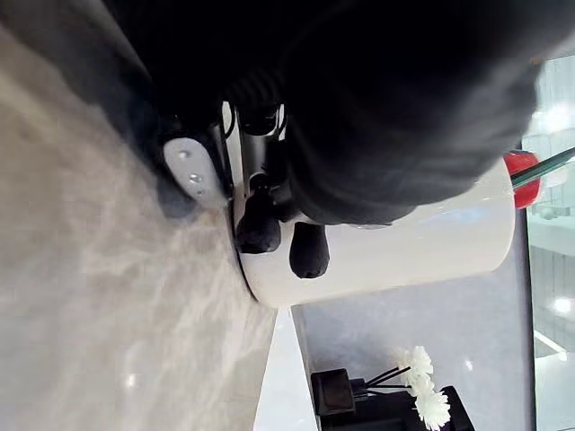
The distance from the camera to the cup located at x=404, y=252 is 13.7 centimeters.
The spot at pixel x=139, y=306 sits 7.7 centimeters from the camera.
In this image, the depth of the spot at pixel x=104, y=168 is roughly 5.9 centimeters.
